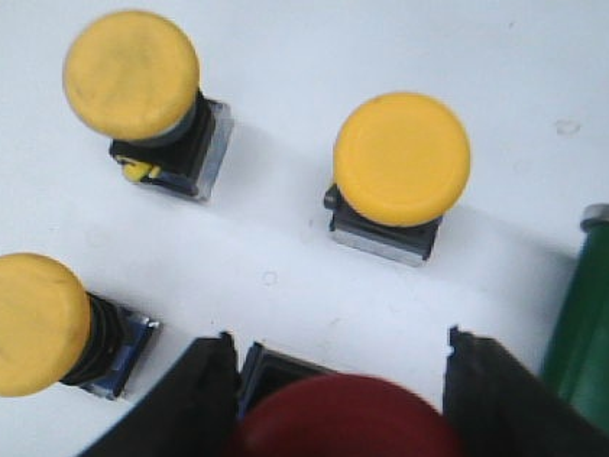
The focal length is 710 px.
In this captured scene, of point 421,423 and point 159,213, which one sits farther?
point 159,213

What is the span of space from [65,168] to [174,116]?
0.094 m

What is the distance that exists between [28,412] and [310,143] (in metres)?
0.143

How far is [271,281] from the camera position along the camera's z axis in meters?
0.266

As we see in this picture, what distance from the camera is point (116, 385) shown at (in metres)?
0.244

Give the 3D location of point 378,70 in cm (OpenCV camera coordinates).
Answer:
(2.9, -6.3, 28.2)

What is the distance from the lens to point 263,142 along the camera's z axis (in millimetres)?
278

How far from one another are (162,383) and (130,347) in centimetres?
14.2

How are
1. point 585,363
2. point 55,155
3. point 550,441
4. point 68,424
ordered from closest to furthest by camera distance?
point 550,441 → point 585,363 → point 68,424 → point 55,155

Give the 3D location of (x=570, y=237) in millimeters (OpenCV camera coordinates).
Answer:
(100, 4, 263)

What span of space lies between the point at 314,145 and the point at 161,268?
0.246ft

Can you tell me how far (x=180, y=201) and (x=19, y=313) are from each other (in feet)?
0.299

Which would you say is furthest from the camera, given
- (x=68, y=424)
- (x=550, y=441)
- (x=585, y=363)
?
(x=68, y=424)

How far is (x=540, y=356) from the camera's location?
0.255 metres

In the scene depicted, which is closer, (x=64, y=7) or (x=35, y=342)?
(x=35, y=342)

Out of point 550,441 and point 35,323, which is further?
point 35,323

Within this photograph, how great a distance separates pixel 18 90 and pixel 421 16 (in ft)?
0.536

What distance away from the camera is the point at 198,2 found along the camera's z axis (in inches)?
11.52

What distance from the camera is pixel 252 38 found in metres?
0.288

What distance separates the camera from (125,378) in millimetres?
247

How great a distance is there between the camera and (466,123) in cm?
27.5

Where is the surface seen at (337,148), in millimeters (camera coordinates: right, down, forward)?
(9, -23, 200)

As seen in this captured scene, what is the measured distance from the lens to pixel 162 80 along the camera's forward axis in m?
0.204
